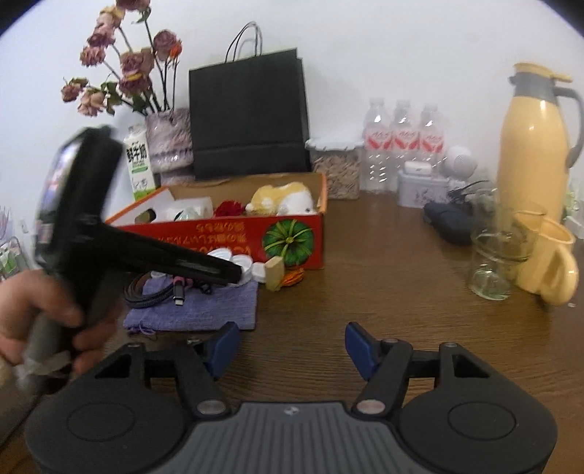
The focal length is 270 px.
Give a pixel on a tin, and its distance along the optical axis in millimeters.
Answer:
(420, 190), 478 millimeters

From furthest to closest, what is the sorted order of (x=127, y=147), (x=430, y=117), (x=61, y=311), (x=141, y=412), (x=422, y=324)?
1. (x=127, y=147)
2. (x=430, y=117)
3. (x=422, y=324)
4. (x=61, y=311)
5. (x=141, y=412)

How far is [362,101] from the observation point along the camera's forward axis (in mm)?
523

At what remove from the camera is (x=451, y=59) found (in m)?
0.412

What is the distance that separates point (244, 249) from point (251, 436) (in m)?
0.274

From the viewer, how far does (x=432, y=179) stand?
46.4 cm

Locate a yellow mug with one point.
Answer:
(551, 266)

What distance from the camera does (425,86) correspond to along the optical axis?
0.469 meters

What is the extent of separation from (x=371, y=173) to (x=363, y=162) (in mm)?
31

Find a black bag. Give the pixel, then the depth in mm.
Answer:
(248, 113), 483 mm

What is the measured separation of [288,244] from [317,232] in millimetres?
35

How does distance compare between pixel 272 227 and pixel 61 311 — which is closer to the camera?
pixel 61 311

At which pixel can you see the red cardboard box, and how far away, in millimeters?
(219, 230), 301 millimeters

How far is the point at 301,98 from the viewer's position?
0.459m

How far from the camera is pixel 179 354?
0.270 ft

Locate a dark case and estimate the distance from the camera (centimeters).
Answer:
[449, 222], 36.0 centimeters

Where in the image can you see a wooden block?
(275, 272)

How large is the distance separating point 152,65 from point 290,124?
33.4cm

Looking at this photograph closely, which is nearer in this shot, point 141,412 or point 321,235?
point 141,412

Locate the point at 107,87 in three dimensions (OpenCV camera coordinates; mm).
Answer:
(-448, -425, 435)

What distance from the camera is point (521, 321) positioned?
20.2 cm

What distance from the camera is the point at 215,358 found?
0.300ft

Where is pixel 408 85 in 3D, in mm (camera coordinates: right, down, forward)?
(261, -402, 477)
